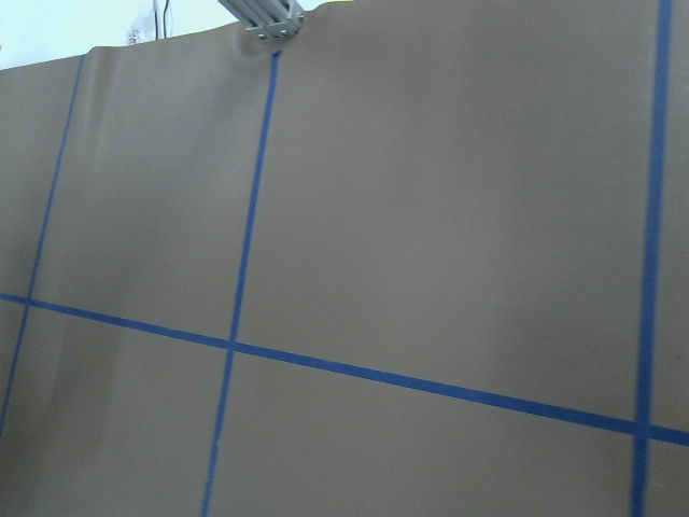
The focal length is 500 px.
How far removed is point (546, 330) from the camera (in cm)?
41.0

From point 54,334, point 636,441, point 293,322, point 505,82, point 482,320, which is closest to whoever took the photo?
point 636,441

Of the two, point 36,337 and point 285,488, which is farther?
point 36,337

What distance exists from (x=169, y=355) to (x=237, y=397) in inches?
4.50

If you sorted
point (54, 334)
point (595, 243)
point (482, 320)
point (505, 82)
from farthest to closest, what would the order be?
point (54, 334) → point (505, 82) → point (482, 320) → point (595, 243)

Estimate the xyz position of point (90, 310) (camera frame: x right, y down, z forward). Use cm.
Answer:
(-34.6, 7.4, 67.6)

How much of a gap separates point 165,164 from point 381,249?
0.343 m

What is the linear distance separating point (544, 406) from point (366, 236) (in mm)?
223

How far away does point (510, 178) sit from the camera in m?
0.446

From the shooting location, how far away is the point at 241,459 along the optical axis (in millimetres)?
522

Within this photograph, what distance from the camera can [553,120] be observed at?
43.8cm

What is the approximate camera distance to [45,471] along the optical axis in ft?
2.168

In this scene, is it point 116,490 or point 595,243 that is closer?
point 595,243

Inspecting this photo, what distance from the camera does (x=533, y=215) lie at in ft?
1.417

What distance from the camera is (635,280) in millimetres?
387

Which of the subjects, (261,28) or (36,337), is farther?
(36,337)

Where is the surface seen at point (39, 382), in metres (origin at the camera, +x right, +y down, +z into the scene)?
(-0.432, 0.178, 0.700)

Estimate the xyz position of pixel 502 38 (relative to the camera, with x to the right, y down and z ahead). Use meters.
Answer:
(0.151, -0.209, 0.474)

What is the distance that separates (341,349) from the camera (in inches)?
19.40

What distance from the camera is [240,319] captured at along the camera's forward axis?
21.92 inches

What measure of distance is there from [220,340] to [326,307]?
141 millimetres

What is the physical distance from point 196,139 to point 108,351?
29.8cm

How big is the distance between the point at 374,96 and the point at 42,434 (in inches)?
24.60
